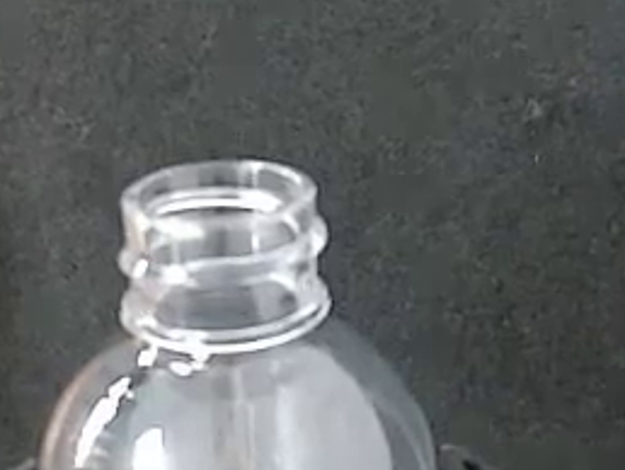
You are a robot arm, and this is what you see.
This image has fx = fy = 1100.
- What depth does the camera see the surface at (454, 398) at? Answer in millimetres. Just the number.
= 223
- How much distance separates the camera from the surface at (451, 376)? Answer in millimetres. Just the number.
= 225
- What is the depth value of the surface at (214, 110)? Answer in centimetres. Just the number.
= 25.7
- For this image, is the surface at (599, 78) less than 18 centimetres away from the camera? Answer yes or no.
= no
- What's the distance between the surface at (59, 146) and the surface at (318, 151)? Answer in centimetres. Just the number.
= 6.2
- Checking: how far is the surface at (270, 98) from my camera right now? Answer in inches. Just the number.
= 10.1
